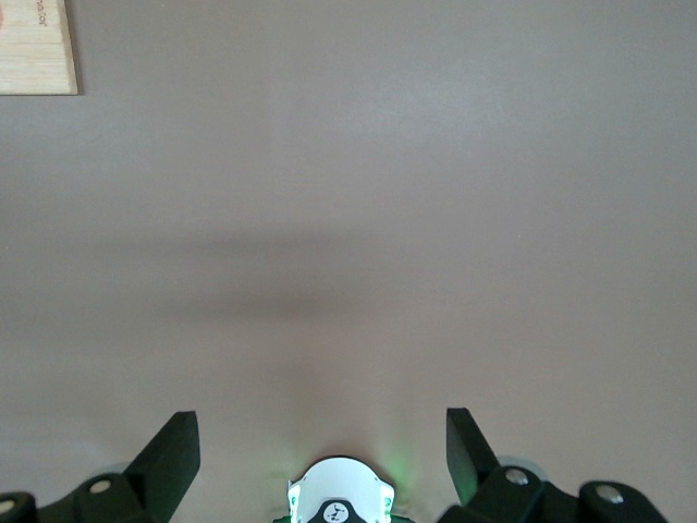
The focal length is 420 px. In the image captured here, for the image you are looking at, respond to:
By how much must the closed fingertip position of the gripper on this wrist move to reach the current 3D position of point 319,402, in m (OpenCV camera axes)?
(-0.043, 0.178, 0.554)

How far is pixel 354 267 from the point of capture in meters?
0.656

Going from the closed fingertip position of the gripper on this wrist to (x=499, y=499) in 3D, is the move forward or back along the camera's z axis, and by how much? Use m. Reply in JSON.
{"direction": "back", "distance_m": 0.067}

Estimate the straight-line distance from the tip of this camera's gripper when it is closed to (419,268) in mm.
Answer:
506

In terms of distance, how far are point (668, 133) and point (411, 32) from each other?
1.287 ft

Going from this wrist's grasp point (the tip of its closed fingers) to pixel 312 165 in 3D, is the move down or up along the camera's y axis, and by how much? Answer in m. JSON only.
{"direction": "up", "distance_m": 0.204}

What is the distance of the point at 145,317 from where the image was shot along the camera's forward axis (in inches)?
27.07

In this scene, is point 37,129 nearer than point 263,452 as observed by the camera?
Yes

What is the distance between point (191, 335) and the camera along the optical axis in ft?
2.272

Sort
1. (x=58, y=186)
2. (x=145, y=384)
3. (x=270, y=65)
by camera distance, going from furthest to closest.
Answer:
1. (x=145, y=384)
2. (x=58, y=186)
3. (x=270, y=65)

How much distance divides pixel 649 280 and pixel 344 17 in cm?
59.8

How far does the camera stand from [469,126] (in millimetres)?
599

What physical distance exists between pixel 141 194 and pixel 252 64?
25.5 cm

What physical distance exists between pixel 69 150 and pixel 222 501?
0.655 meters

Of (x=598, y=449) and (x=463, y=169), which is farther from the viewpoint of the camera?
(x=598, y=449)

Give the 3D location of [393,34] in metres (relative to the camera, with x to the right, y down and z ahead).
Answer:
(0.058, -0.312, 0.571)

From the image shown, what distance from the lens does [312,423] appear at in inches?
28.66

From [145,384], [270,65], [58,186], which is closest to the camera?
[270,65]

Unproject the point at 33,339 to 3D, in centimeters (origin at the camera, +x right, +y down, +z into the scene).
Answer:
(-53.6, 12.8, 70.3)

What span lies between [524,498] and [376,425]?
66.8 centimetres

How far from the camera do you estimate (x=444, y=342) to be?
68.3cm

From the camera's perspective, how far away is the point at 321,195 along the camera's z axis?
0.630 metres

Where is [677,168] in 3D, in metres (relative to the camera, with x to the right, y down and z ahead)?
(0.474, -0.138, 0.605)

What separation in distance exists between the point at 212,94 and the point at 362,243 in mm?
304

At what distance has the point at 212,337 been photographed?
0.693m

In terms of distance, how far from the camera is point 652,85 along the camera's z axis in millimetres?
579

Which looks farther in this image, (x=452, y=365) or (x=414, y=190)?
(x=452, y=365)
